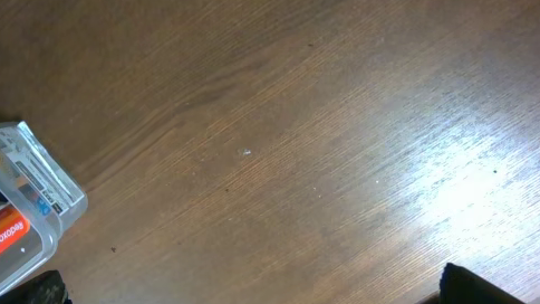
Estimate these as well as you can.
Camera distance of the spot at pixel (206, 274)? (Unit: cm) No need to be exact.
39 cm
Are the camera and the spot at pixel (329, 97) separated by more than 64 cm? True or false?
False
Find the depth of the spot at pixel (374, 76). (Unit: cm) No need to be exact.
35 cm
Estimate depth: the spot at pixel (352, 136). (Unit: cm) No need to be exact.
36 cm
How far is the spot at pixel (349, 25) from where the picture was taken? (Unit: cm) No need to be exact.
34 cm
